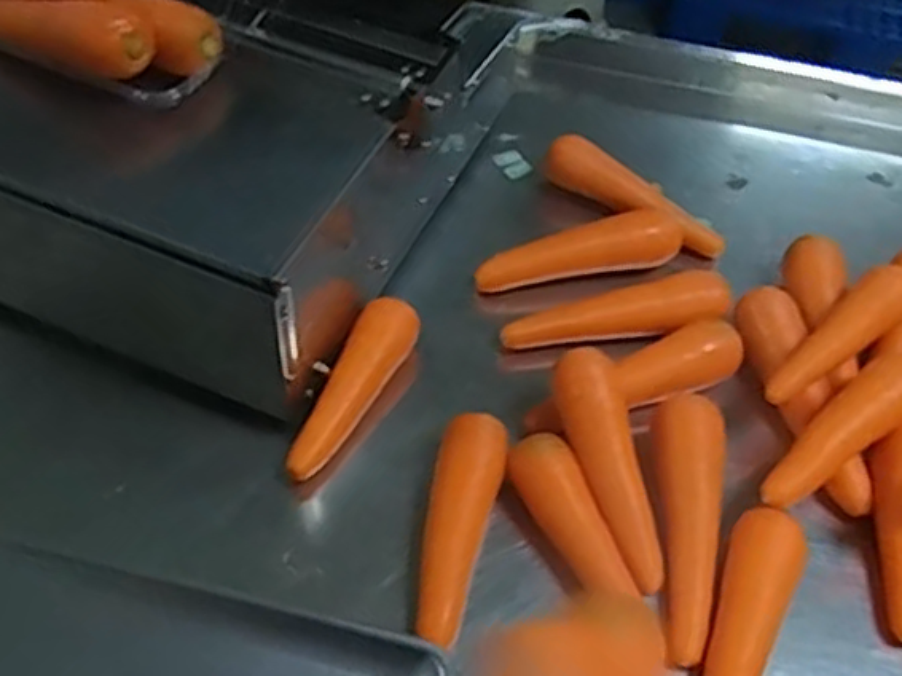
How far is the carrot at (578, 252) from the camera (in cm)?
75.8
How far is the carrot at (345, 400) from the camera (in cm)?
66.6
